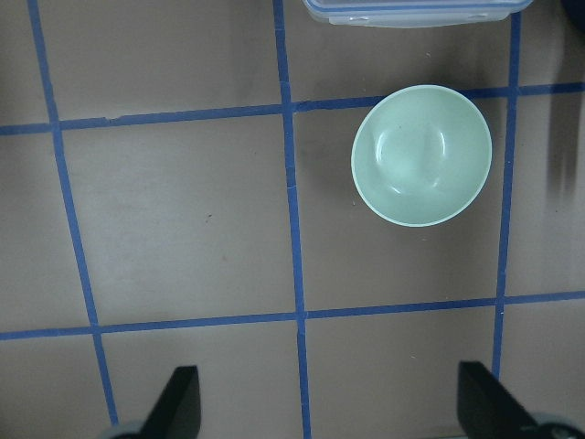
Is point (x=450, y=31) set back farther from the camera than point (x=295, y=395)?
(1) No (2) Yes
Answer:
(1) No
Find the distance between point (x=354, y=412) and the camera.
(1) 21.1 inches (2) 39.5 inches (3) 11.3 inches
Answer:
(1) 21.1 inches
What depth does the camera see point (x=414, y=338) at?
(1) 11.7 inches (2) 20.2 inches (3) 34.6 inches
Answer:
(2) 20.2 inches
Please tell me the depth of point (x=517, y=257) as seen from the camera.
(1) 19.2 inches (2) 95.4 inches (3) 32.7 inches (4) 55.9 inches
Answer:
(1) 19.2 inches
I'd like the distance from the camera to point (x=40, y=366).
(1) 20.3 inches (2) 32.9 inches (3) 53.6 inches
Answer:
(1) 20.3 inches
